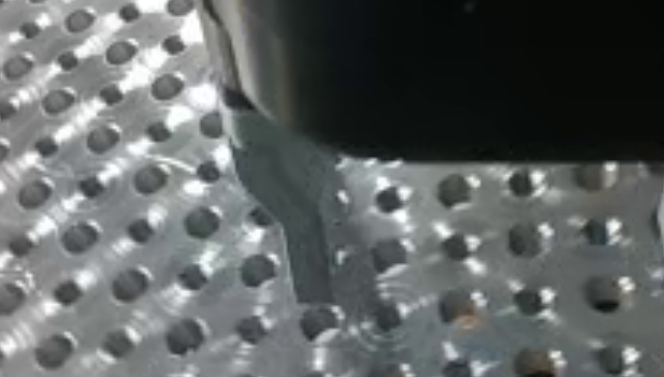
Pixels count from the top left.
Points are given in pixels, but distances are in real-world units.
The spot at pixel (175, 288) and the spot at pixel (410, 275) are 5.1 centimeters apart.
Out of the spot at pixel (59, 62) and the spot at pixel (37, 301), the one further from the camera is the spot at pixel (59, 62).
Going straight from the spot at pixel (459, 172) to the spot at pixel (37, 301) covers 9.5 centimeters.
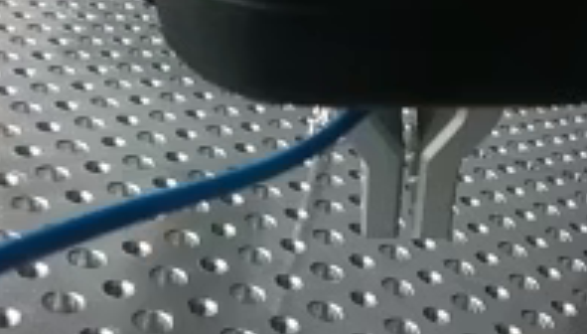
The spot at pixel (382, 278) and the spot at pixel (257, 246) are 3.6 centimeters apart.
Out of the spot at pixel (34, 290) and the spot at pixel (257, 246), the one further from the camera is the spot at pixel (257, 246).
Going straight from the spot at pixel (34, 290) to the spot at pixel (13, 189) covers 4.9 centimeters.
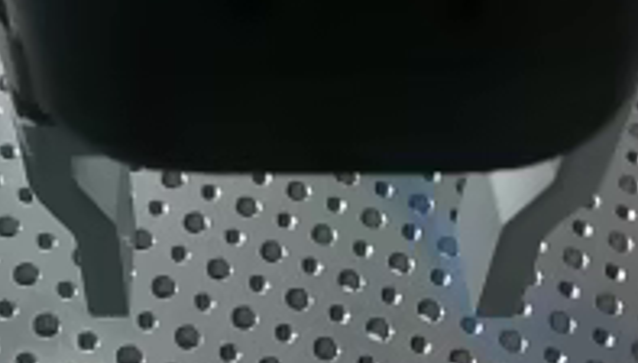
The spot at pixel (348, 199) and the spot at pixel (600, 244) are 9.1 centimeters apart.
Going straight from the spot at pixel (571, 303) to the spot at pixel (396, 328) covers 6.4 centimeters.
